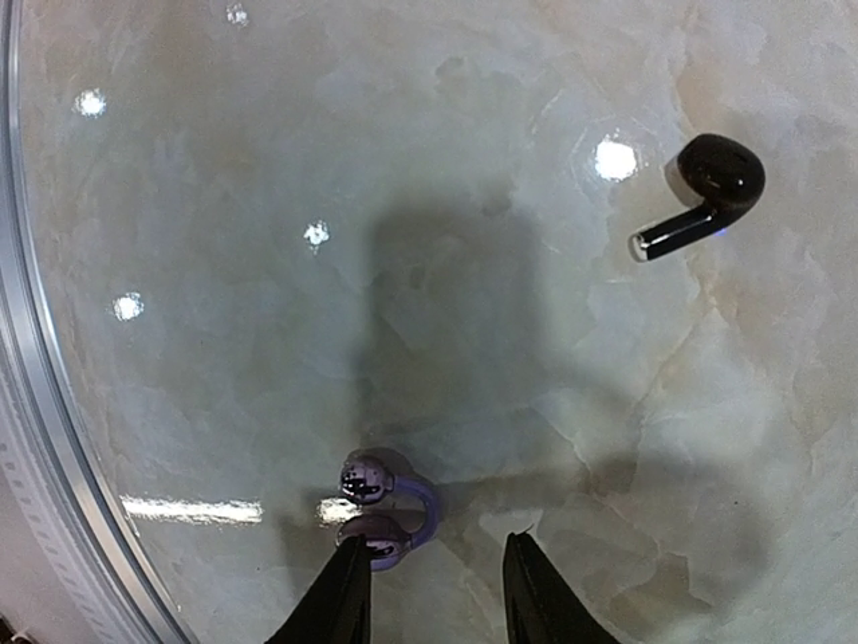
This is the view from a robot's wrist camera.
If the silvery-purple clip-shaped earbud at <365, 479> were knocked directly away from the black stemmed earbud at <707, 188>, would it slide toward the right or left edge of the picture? Left.
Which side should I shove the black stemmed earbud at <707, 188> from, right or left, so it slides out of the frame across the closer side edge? Left.
